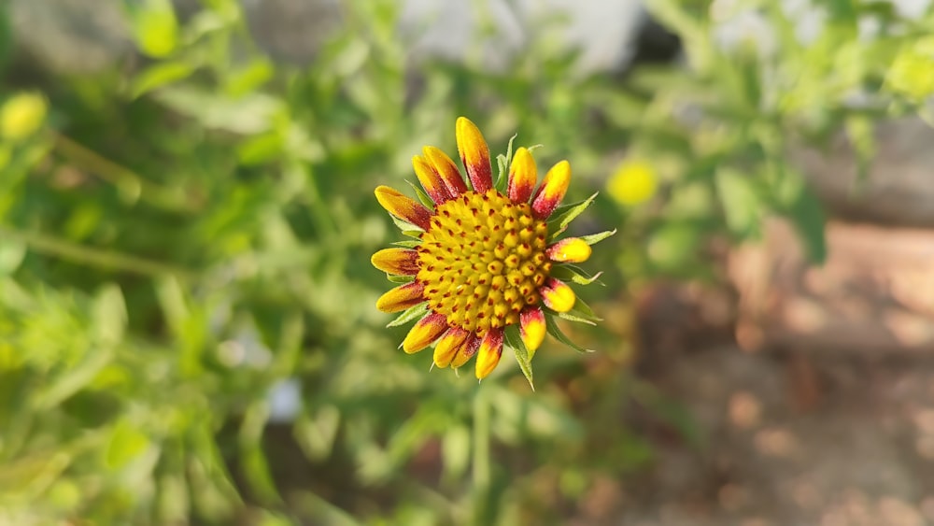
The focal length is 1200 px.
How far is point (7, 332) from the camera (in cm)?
25.2
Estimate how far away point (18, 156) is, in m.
0.253
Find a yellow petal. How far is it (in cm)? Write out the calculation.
Position in the image: (474, 154)
Endpoints: (462, 117), (485, 191)
Size in the image = sqrt((485 - 462)**2 + (191 - 117)**2) = 77 px
Actual size ~ 1.1 cm
Depth = focal length * actual size / size in the image = 1200 * 1.1 / 77 = 17.1 cm
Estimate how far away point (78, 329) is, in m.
0.247
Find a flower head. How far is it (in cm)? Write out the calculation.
Position in the image: (482, 255)
Endpoints: (478, 130), (480, 378)
Size in the image = sqrt((480 - 478)**2 + (378 - 130)**2) = 248 px
Actual size ~ 3.5 cm
Depth = focal length * actual size / size in the image = 1200 * 3.5 / 248 = 16.9 cm
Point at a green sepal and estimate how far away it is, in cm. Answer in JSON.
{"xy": [519, 352], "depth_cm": 16.7}
